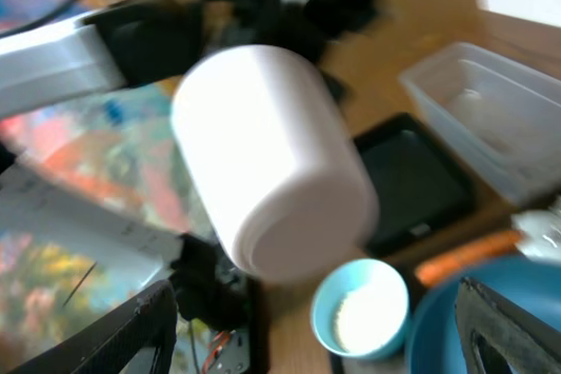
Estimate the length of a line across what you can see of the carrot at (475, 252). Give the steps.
Actual span ≈ 13.1 cm
Endpoints: (418, 278), (519, 234)
Span in pixels = √((519 - 418)² + (278 - 234)²) = 110 px
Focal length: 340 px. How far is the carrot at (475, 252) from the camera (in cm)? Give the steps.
Depth = focal length · actual span / span in pixels = 340 · 13.1 / 110 = 40.5 cm
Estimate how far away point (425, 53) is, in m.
0.88
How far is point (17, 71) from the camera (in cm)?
25.3
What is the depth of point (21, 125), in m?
0.85
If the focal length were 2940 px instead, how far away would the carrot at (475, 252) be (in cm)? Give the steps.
Depth = focal length · actual span / span in pixels = 2940 · 13.1 / 110 = 350.1 cm
